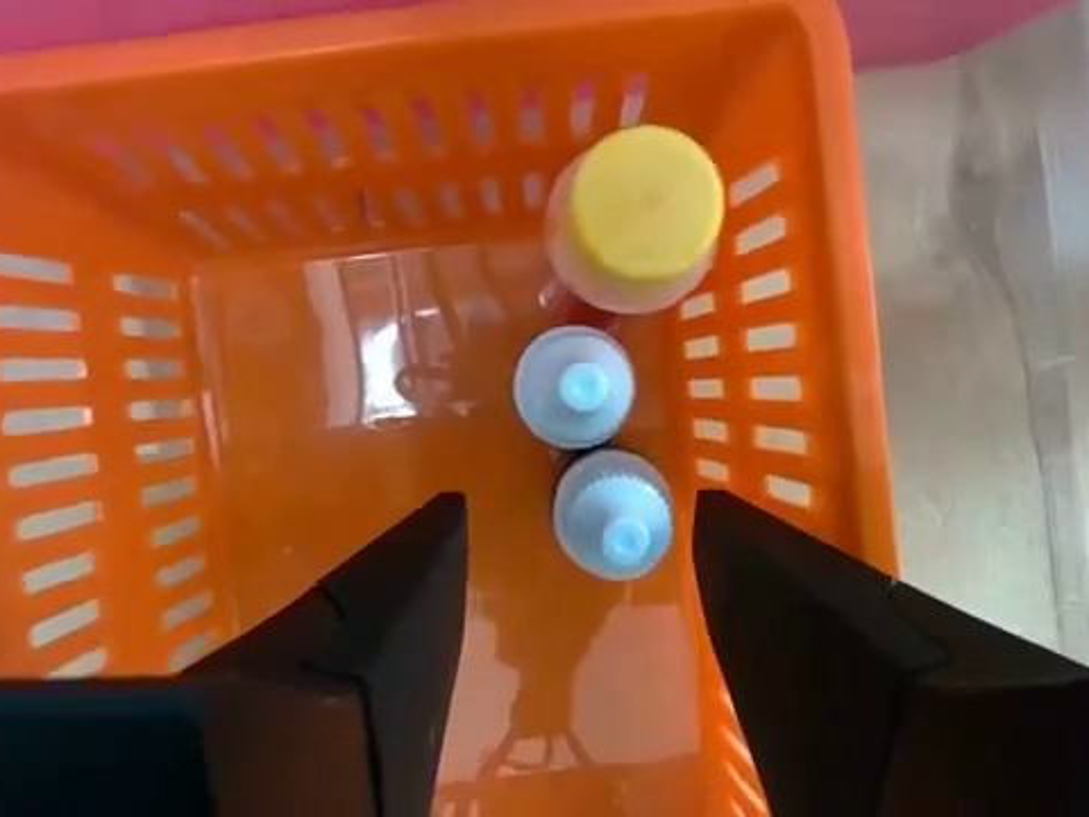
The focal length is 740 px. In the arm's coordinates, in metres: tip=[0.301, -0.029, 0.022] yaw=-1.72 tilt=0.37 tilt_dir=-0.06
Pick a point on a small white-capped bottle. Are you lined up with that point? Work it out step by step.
Small white-capped bottle: at (615, 511)
Where the gripper would land: (597, 528)
Error right in the picture: about 0.002 m
Error up in the picture: about 0.004 m
Picture right, in the arm's axes = (cos(yaw), sin(yaw)) = (cos(-1.72), sin(-1.72)) = (-0.149, -0.989)
Picture up, in the arm's axes = (-sin(yaw), cos(yaw)) = (0.989, -0.149)
Move = error right * picture right + error up * picture up = 0.002 * (-0.149, -0.989) + 0.004 * (0.989, -0.149) = (0.004, -0.003) m
New position = tip + move = (0.301, -0.029) + (0.004, -0.003) = (0.305, -0.032) m
Distance to move = sqrt(0.004^2 + (-0.003)^2) = 0.005 m
Lined up (within 0.02 m)? 0.005 < 0.02, so yes
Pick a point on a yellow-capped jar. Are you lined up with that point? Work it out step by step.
Yellow-capped jar: at (643, 216)
Where the gripper would land: (597, 528)
Error right in the picture: about 0.003 m
Error up in the picture: about 0.037 m
Picture right, in the arm's axes = (cos(yaw), sin(yaw)) = (cos(-1.72), sin(-1.72)) = (-0.149, -0.989)
Picture up, in the arm's axes = (-sin(yaw), cos(yaw)) = (0.989, -0.149)
Move = error right * picture right + error up * picture up = 0.003 * (-0.149, -0.989) + 0.037 * (0.989, -0.149) = (0.036, -0.008) m
New position = tip + move = (0.301, -0.029) + (0.036, -0.008) = (0.337, -0.037) m
Distance to move = sqrt(0.036^2 + (-0.008)^2) = 0.037 m
Lined up (within 0.02 m)? 0.037 >= 0.02, so no
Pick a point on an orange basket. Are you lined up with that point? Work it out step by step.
Orange basket: at (80, 341)
Where the gripper would land: (597, 528)
Error right in the picture: about -0.076 m
Error up in the picture: about 0.028 m
Picture right, in the arm's axes = (cos(yaw), sin(yaw)) = (cos(-1.72), sin(-1.72)) = (-0.149, -0.989)
Picture up, in the arm's axes = (-sin(yaw), cos(yaw)) = (0.989, -0.149)
Move = error right * picture right + error up * picture up = -0.076 * (-0.149, -0.989) + 0.028 * (0.989, -0.149) = (0.039, 0.071) m
New position = tip + move = (0.301, -0.029) + (0.039, 0.071) = (0.340, 0.042) m
Distance to move = sqrt(0.039^2 + 0.071^2) = 0.081 m
Lined up (within 0.02 m)? 0.081 >= 0.02, so no
